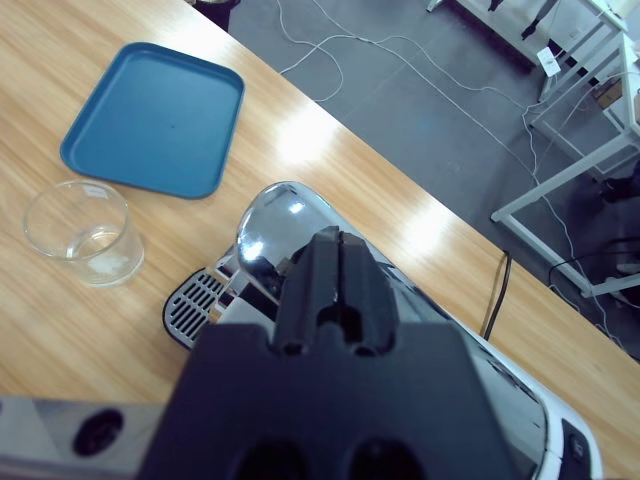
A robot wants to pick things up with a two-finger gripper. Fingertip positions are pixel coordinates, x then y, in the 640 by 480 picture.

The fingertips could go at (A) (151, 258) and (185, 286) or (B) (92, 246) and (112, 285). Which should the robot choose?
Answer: B

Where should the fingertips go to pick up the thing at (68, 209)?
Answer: [[24, 250], [130, 198]]

